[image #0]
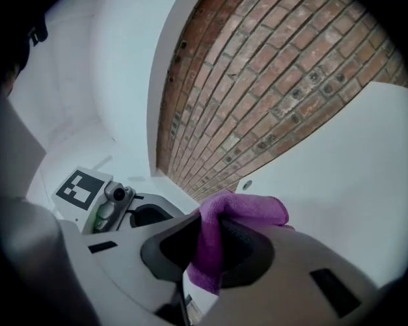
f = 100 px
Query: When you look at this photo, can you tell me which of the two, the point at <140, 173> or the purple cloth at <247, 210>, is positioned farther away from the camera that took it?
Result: That's the point at <140, 173>.
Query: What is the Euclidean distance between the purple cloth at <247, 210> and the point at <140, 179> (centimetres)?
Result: Straight line: 140.6 cm.
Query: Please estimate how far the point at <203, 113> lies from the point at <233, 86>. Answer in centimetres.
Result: Best guess: 20.1 cm.
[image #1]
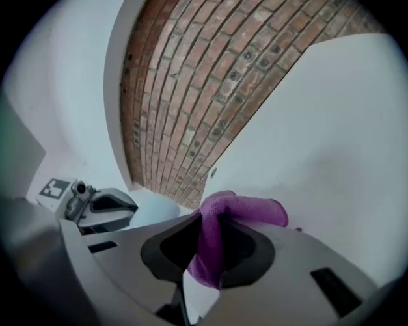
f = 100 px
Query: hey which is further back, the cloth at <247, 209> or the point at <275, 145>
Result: My answer is the point at <275, 145>.
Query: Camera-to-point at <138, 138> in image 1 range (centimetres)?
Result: It's about 62.5 cm away.
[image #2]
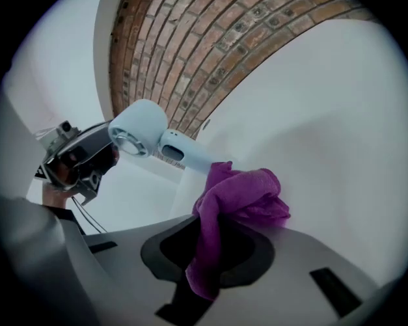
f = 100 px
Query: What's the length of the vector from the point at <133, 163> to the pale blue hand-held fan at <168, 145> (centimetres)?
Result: roughly 125.6 cm
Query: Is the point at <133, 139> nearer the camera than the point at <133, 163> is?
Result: Yes.
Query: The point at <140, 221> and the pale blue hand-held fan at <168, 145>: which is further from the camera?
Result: It would be the point at <140, 221>.
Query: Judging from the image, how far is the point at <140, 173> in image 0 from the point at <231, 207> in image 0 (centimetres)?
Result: It comes to 141.8 cm.
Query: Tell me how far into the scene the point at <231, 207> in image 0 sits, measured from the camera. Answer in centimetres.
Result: I'd estimate 9.1 cm.
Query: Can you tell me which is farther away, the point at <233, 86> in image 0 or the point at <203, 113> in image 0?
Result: The point at <203, 113> in image 0 is the farther one.
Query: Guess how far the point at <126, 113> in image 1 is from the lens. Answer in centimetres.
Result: Approximately 50.7 cm.
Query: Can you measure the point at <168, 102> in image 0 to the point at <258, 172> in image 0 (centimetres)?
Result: roughly 66.6 cm
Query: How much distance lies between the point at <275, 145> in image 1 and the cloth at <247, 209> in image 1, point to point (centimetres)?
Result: The distance is about 17.4 cm.
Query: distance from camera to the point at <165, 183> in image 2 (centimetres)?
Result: Around 119.9 cm.
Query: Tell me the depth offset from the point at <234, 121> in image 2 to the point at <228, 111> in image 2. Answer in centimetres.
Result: By about 7.3 cm.
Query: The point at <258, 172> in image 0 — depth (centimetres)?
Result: About 46.0 cm from the camera.
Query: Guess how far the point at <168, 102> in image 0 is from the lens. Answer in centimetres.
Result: Close to 54.6 cm.
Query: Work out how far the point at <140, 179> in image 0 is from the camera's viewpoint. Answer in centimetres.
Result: About 117.0 cm.
